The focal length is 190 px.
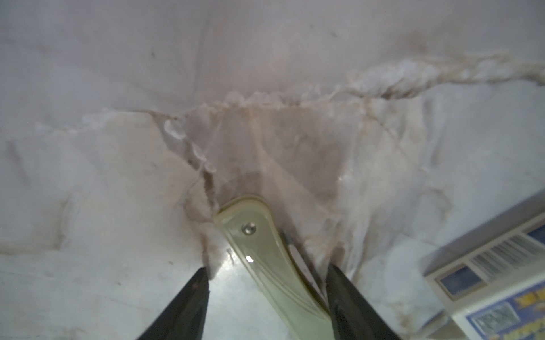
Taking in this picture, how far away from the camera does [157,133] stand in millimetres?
73

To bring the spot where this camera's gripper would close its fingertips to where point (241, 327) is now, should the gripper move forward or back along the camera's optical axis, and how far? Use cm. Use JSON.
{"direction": "forward", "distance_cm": 1.8}

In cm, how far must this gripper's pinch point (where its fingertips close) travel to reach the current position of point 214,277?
2.9

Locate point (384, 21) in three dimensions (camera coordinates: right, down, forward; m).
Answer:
(0.036, -0.042, 0.058)

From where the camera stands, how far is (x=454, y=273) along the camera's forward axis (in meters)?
0.087

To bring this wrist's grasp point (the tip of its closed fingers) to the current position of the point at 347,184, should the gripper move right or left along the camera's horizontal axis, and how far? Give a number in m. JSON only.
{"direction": "right", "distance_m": 0.032}

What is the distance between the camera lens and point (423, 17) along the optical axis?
58 millimetres

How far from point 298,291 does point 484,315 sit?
0.074 meters

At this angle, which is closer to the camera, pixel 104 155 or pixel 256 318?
pixel 104 155

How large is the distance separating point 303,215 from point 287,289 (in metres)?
0.033

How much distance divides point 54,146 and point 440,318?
0.202 metres

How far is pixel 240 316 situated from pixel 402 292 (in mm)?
88

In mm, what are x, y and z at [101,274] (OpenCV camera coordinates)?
(-88, 52, 100)

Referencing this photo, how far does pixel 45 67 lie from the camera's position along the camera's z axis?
6.5 cm

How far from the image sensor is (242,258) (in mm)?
85

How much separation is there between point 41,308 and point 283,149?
16.6cm

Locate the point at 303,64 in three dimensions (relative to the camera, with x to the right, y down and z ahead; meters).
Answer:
(0.012, -0.032, 0.063)

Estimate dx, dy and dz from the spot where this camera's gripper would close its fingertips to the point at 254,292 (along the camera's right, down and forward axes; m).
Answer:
(-0.008, 0.011, 0.007)

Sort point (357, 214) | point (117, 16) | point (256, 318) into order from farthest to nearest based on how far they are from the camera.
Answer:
point (256, 318), point (357, 214), point (117, 16)

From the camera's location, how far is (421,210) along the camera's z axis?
0.269 feet

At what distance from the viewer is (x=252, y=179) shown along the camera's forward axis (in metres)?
0.079

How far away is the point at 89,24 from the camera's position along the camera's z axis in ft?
0.199

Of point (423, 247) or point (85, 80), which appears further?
point (423, 247)

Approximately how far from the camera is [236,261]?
95 mm

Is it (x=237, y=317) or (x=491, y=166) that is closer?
(x=491, y=166)

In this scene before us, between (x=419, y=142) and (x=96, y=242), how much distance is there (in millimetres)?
148

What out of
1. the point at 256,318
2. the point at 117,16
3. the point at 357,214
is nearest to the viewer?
the point at 117,16
